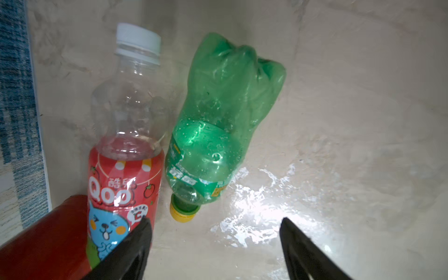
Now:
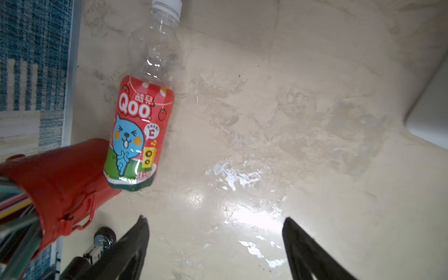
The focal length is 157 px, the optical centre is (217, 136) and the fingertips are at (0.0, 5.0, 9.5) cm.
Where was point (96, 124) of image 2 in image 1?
[77, 180]
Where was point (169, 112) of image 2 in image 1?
[158, 181]
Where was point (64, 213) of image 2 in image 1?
out of view
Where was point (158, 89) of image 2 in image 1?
[139, 165]
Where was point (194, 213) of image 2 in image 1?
[200, 269]
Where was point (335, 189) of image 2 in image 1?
[369, 247]
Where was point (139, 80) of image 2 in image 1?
[111, 160]
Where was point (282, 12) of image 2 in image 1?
[306, 32]
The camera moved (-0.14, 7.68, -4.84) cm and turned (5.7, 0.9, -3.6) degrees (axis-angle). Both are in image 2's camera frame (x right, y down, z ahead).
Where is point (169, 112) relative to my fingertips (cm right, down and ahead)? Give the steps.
Match in image 1: (158, 181)
Lens distortion: small
With the camera's turn undone = (158, 181) rotated by (-5.7, -0.9, 3.6) degrees = (150, 195)
Disparity in y = 195 − 112 = 83 px
Pixels from centre = 195 − 136 = 59 px
Depth = (focal length × move down − pixels from centre × move ahead) / disparity = (157 × 7.68 − 59 × (-4.84)) / 83 = (1205.76 − (-285.56)) / 83 = 1491.32 / 83 = 18.0 cm
Right of the camera ≈ -5.5 cm
Down from the camera ≈ -2.5 cm
Offset = (right, down, depth) − fingertips = (-5.5, -2.5, 18.0) − (0.0, 5.0, 9.5) = (-5.5, -7.5, 8.5) cm
If I closed now, would that point be between the fingertips? no
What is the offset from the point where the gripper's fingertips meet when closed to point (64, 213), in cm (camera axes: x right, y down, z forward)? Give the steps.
Match in image 1: out of view, so can't triangulate
Depth ≈ 14.8 cm
Right of the camera ≈ -14.5 cm
Down from the camera ≈ 6.9 cm
Offset = (right, down, depth) − fingertips = (-14.5, 6.9, 14.8) − (0.0, 5.0, 9.5) = (-14.5, 1.9, 5.3) cm
If I closed now, would that point be between the fingertips? no
